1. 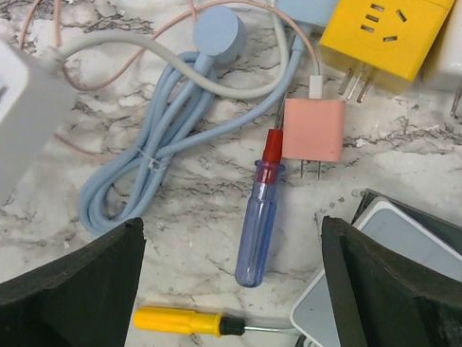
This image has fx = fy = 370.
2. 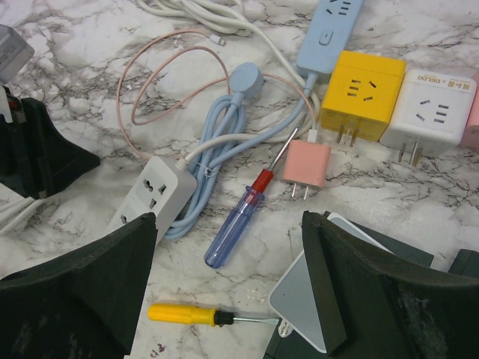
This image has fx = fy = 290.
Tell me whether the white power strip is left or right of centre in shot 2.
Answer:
left
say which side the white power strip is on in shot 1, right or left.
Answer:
left
